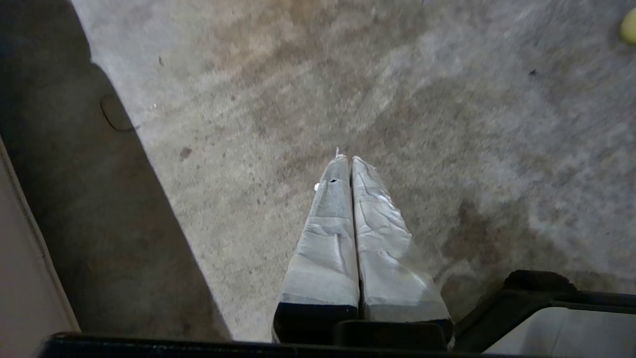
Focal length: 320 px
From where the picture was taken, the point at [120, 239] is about 23.8in away.
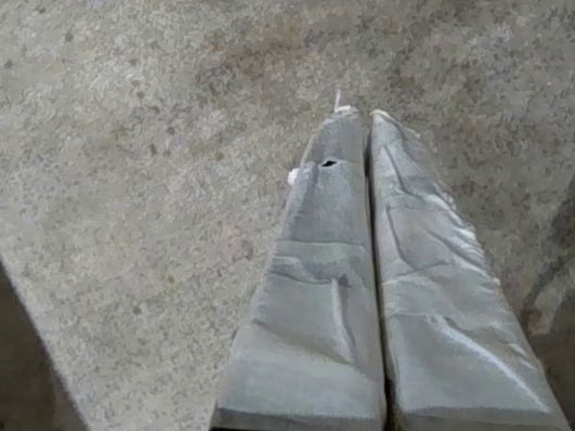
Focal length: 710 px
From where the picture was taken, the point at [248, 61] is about 21.3in away.
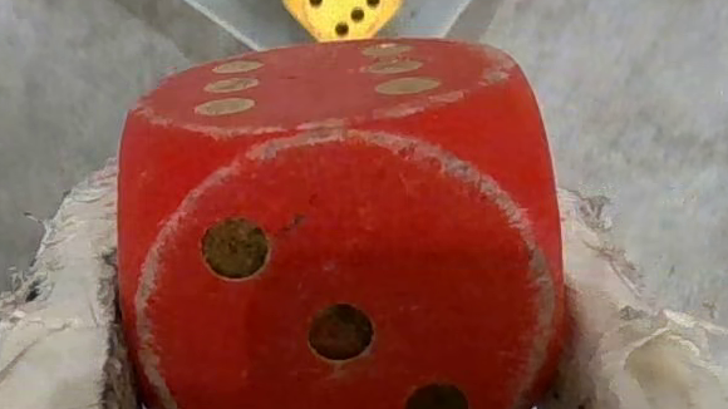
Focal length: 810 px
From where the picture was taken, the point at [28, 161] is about 19.4in away.
